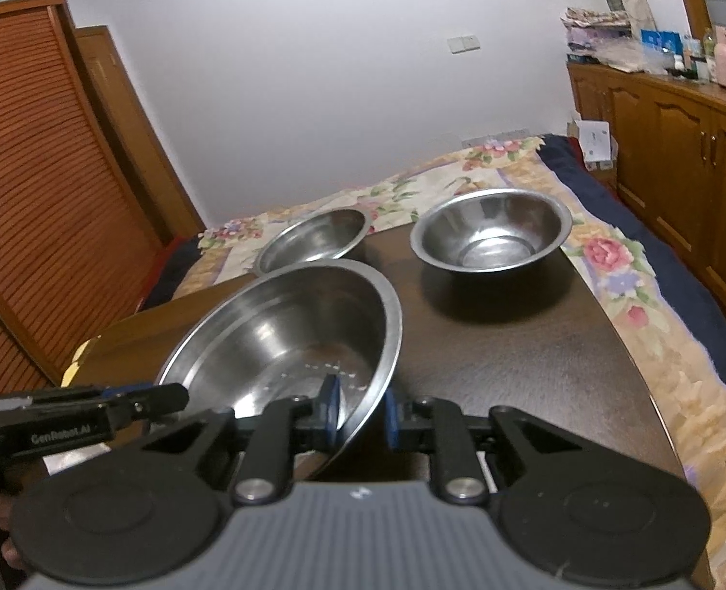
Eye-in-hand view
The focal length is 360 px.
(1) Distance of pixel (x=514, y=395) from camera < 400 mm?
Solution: yes
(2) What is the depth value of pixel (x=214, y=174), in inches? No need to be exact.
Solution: about 83 in
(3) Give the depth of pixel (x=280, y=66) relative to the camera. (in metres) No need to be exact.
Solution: about 1.67 m
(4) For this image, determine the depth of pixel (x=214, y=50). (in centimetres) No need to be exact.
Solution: about 159 cm
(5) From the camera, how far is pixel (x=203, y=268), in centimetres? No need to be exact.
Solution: about 119 cm
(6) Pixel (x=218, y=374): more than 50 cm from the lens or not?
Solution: no
